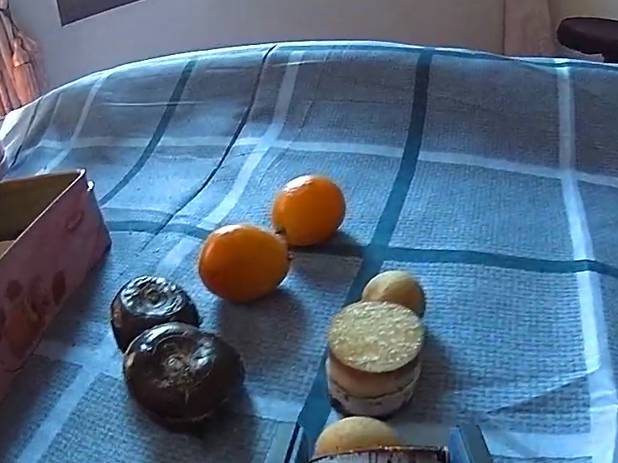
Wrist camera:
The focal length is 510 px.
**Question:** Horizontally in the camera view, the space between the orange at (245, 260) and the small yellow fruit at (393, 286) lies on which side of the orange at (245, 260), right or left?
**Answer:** right

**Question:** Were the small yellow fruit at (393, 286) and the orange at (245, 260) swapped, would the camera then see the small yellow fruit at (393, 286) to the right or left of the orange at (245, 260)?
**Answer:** left

